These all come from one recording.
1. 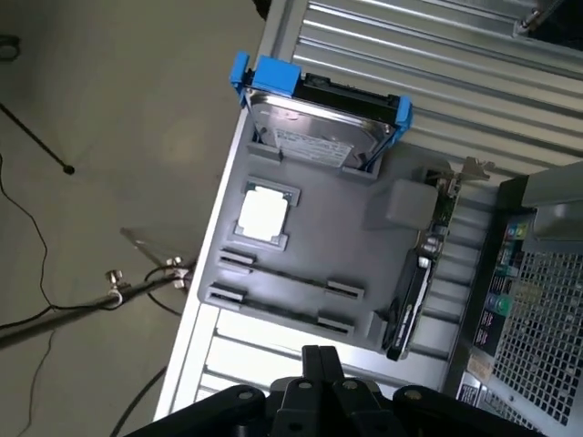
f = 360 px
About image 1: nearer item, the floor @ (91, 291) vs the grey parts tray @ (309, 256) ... grey parts tray
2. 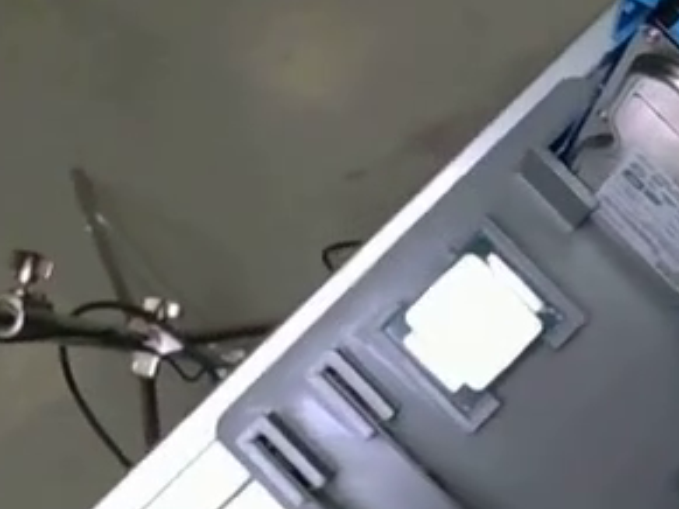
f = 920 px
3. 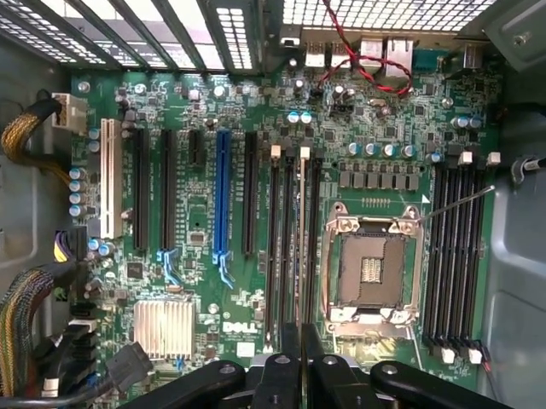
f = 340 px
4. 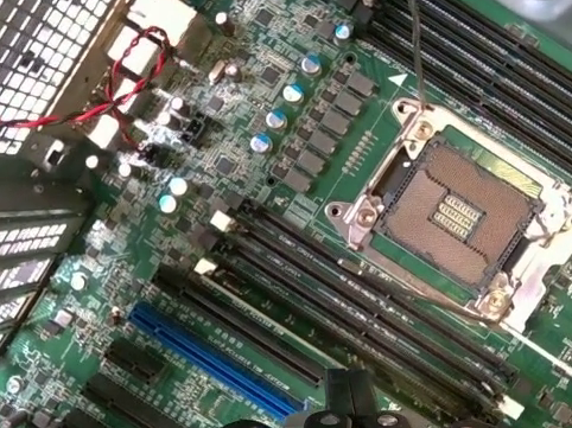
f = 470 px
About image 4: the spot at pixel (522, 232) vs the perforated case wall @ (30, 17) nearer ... perforated case wall @ (30, 17)
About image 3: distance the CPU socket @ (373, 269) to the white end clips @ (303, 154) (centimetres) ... 11
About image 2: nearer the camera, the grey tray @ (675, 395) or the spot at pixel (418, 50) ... grey tray @ (675, 395)
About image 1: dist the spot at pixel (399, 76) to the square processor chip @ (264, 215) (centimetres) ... 21
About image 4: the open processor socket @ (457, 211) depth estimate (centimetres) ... 21
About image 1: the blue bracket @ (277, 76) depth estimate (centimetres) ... 22
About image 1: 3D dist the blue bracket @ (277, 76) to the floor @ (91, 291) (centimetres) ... 127
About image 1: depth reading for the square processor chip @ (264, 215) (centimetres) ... 35
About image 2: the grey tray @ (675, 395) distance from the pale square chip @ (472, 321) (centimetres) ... 9
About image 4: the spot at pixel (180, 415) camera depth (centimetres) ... 22
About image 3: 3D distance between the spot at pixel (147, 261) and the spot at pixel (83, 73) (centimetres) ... 15
